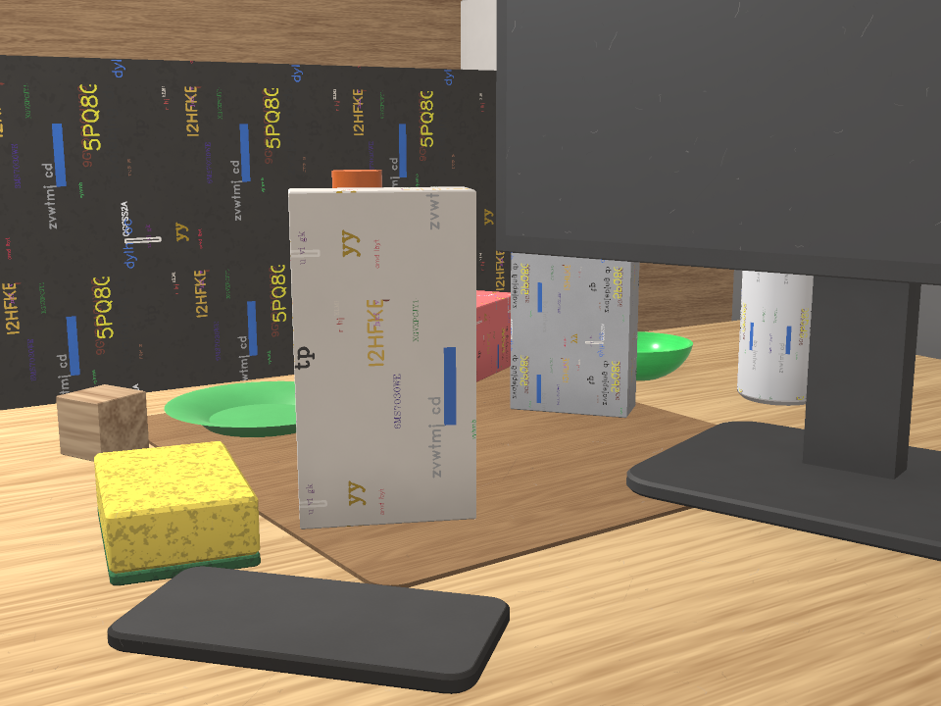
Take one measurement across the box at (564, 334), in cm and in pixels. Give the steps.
Physical span ≈ 9.4 cm
Endpoints: (510, 333), (636, 337)
Span in pixels = √((636 - 510)² + (337 - 333)²) = 126 px
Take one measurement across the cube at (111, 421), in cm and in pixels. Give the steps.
Physical span ≈ 5.6 cm
Endpoints: (59, 426), (146, 419)
Span in pixels = √((146 - 59)² + (426 - 419)²) = 87 px
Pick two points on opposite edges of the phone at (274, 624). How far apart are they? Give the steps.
Physical span ≈ 16.1 cm
Endpoints: (132, 609), (495, 648)
Span in pixels = √((495 - 132)² + (648 - 609)²) = 365 px
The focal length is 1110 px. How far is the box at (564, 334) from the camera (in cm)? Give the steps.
Depth = focal length · physical span / span in pixels = 1110 · 9.4 / 126 = 82.8 cm
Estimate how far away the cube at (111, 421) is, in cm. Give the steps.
Depth = focal length · physical span / span in pixels = 1110 · 5.6 / 87 = 71.4 cm
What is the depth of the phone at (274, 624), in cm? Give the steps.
Depth = focal length · physical span / span in pixels = 1110 · 16.1 / 365 = 49.0 cm
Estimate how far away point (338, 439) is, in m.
0.588
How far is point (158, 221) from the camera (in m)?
1.179
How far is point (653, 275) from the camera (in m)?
4.179
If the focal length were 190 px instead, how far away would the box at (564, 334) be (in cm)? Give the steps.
Depth = focal length · physical span / span in pixels = 190 · 9.4 / 126 = 14.2 cm
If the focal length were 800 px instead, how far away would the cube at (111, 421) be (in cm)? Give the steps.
Depth = focal length · physical span / span in pixels = 800 · 5.6 / 87 = 51.5 cm
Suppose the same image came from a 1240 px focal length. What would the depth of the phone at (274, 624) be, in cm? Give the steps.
Depth = focal length · physical span / span in pixels = 1240 · 16.1 / 365 = 54.7 cm
